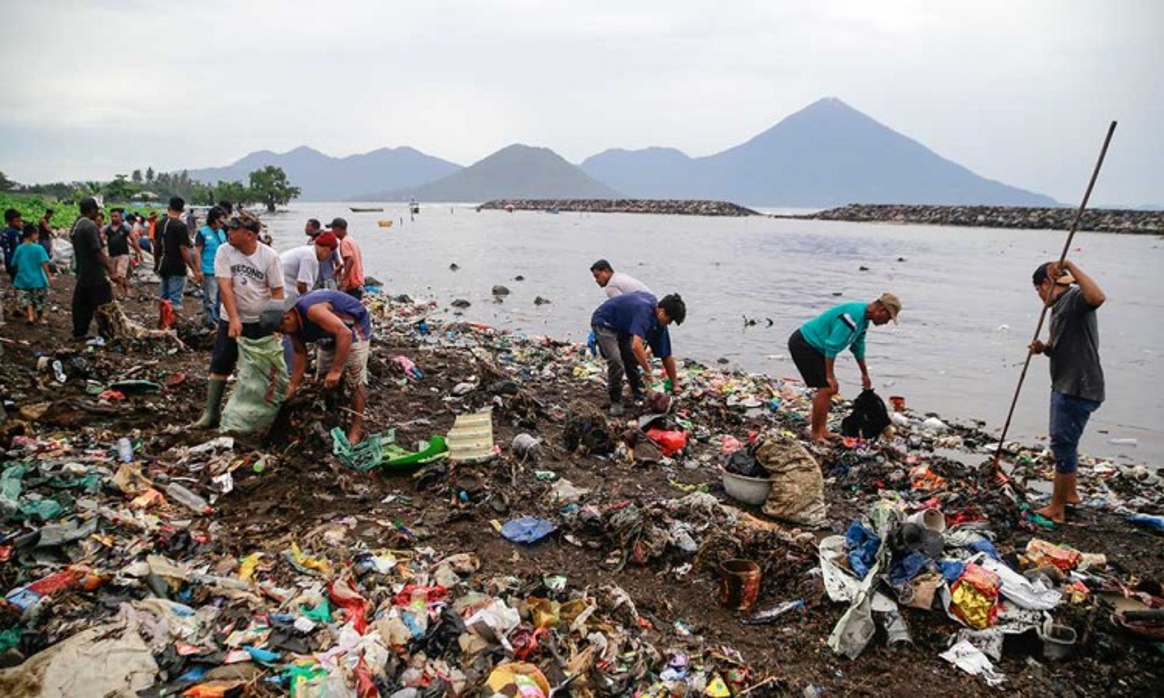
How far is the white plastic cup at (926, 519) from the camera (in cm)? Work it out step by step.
Endpoints: (908, 516), (944, 532)
Actual span ≈ 25.7 cm
Span in the image = √((944 − 908)² + (532 − 516)²) = 39 px
Focal length ≈ 620 px
Depth = focal length × actual span / span in the image = 620 × 25.7 / 39 = 408.6 cm
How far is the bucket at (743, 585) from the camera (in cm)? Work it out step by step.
Endpoints: (740, 558), (740, 611)
Actual span ≈ 32.6 cm
Span in the image = 611 − 558 = 53 px
Depth = focal length × actual span / span in the image = 620 × 32.6 / 53 = 381.4 cm
